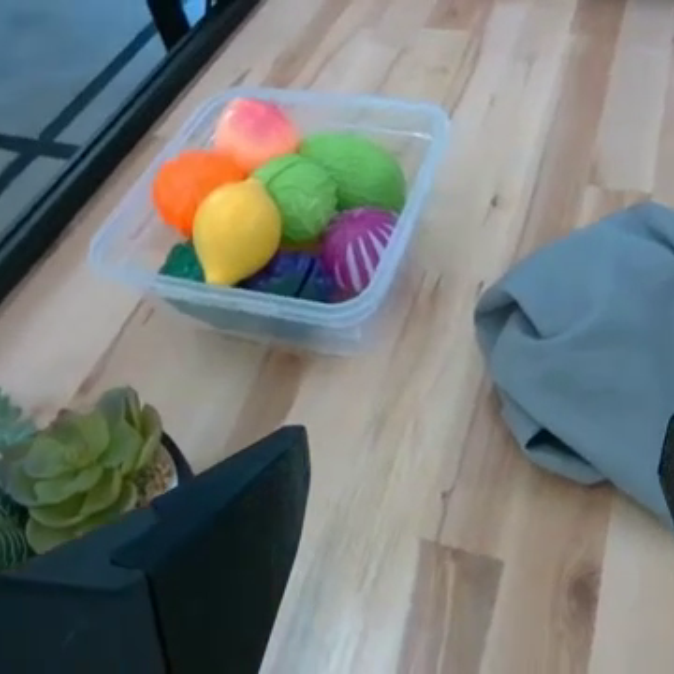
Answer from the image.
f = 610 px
<question>Does the end effector have to travel left to line up with the grey cloth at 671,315? (Y/N)</question>
<answer>N</answer>
<question>Is the potted succulent at 85,468 at a distance of less than 0.3 metres from the tips of the gripper fingers? (Y/N)</question>
<answer>Y</answer>
<question>The yellow lemon within 0.4 metres of the fingers' ends? (Y/N)</question>
<answer>Y</answer>
<question>What's the along-axis gap between the gripper tips and the grey cloth? No need to be exact.</question>
<answer>Looks like 0.19 metres.</answer>
